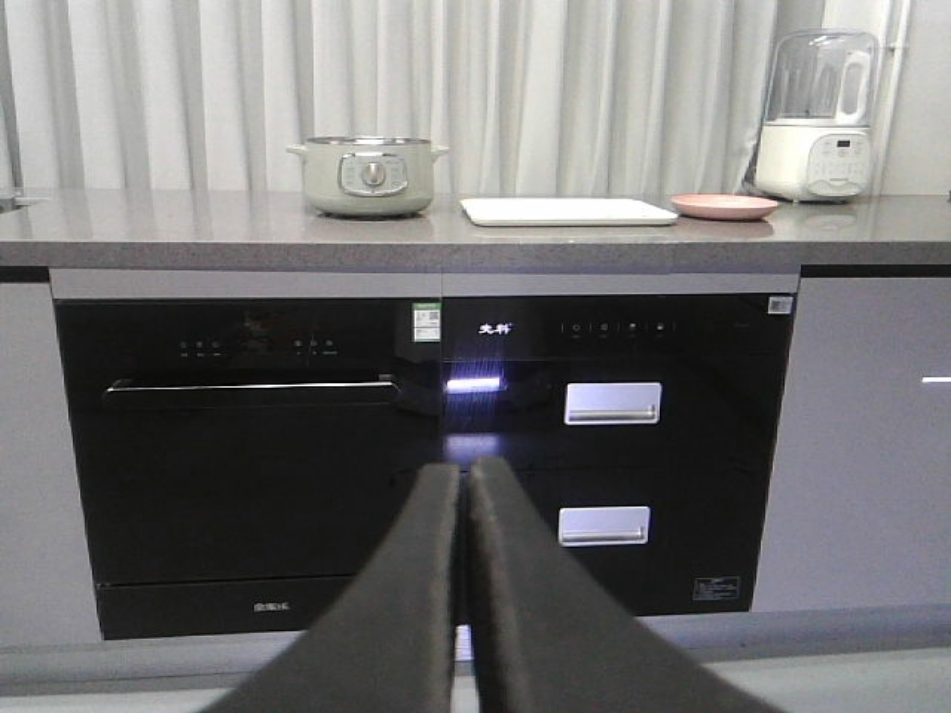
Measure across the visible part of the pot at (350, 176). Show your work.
Physical size ≈ 23.2 cm
Edge pixels: (303, 176), (431, 176)
Size in the image = 431 - 303 = 128 px
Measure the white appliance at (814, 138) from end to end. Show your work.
Physical size ≈ 37.3 cm
Edge pixels: (812, 199), (819, 30)
Size in the image = √((819 - 812)² + (199 - 30)²) = 169 px
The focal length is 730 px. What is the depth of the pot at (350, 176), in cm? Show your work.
Depth = focal length · physical size / size in the image = 730 · 23.2 / 128 = 132.3 cm
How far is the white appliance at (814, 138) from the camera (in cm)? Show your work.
Depth = focal length · physical size / size in the image = 730 · 37.3 / 169 = 161.1 cm
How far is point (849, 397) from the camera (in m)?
1.278
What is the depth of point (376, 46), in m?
1.640
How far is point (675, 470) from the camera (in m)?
1.300
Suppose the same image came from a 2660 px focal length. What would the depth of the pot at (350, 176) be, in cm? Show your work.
Depth = focal length · physical size / size in the image = 2660 · 23.2 / 128 = 482.1 cm
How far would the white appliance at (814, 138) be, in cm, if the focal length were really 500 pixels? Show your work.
Depth = focal length · physical size / size in the image = 500 · 37.3 / 169 = 110.4 cm
